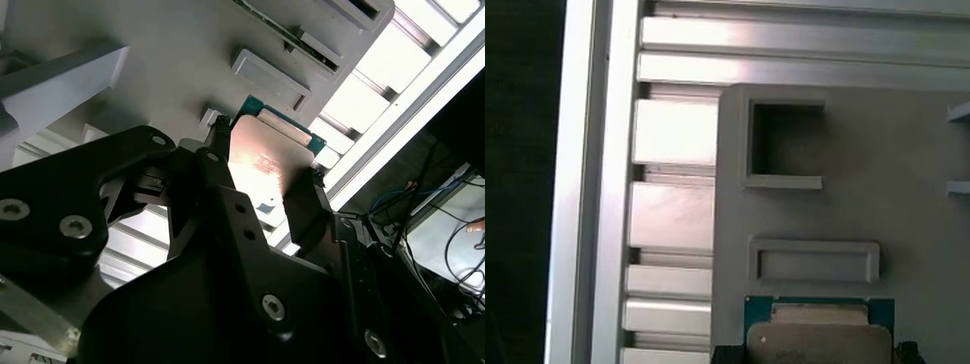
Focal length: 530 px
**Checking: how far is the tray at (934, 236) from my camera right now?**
About 9.3 inches.

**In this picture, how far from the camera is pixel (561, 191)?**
About 10.4 inches.

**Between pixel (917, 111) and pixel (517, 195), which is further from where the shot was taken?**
Pixel (517, 195).

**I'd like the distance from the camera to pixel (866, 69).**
About 9.7 inches.

